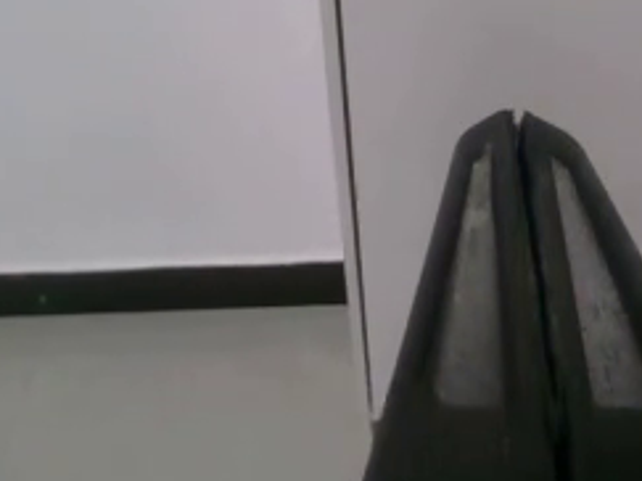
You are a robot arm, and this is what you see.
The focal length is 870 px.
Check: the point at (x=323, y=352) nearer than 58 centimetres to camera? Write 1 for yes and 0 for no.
0
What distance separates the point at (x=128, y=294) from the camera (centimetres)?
About 113.0 centimetres.
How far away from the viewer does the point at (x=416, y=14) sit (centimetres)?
About 52.1 centimetres.
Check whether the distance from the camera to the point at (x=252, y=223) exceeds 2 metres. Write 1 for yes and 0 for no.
0
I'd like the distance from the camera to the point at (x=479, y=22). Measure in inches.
20.6 inches, roughly.
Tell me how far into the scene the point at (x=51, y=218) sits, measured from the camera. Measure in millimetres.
The camera is 1059 millimetres from the point at (x=51, y=218).
